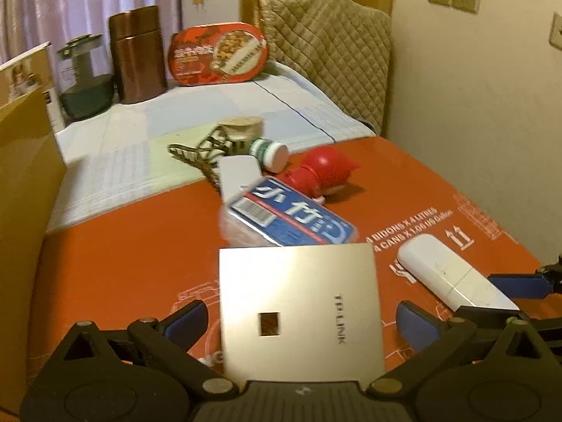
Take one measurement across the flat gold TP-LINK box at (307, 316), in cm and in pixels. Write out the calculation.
Actual span ≈ 7.8 cm
Edge pixels: (220, 320), (380, 314)
Apparent span = √((380 - 220)² + (320 - 314)²) = 160 px
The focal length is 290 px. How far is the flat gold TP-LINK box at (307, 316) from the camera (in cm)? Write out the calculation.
Depth = focal length × actual span / apparent span = 290 × 7.8 / 160 = 14.1 cm
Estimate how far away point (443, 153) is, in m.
0.799
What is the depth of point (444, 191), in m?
0.291
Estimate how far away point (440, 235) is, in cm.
24.2
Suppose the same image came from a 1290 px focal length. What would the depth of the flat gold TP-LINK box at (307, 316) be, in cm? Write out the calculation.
Depth = focal length × actual span / apparent span = 1290 × 7.8 / 160 = 62.9 cm
